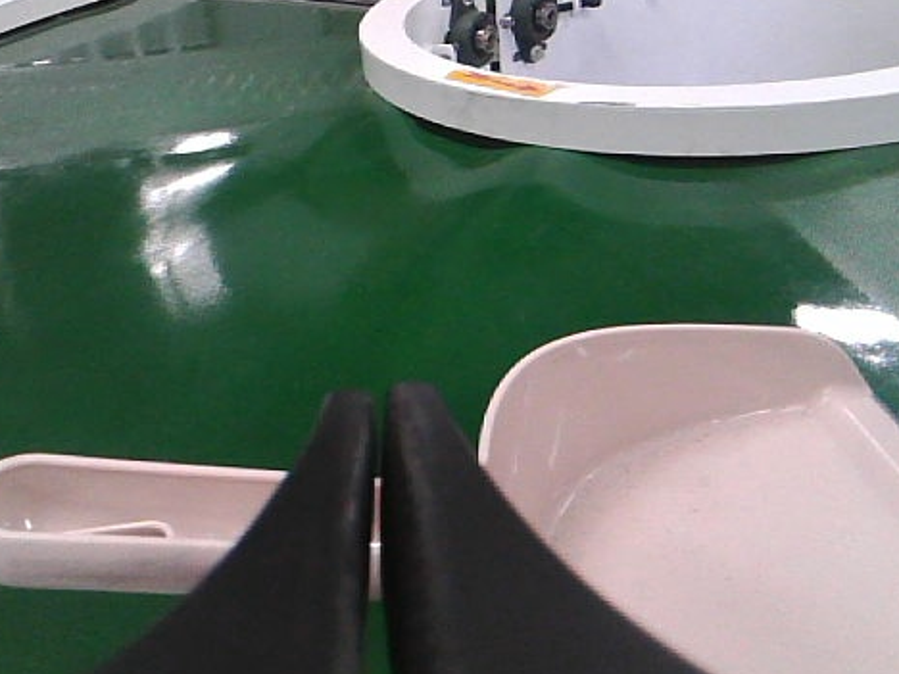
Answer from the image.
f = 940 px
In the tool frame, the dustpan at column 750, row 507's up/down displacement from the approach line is 13.0 cm down.
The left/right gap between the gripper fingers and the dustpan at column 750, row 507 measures 12.4 cm to the right.
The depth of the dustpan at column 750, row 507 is 31.0 cm.
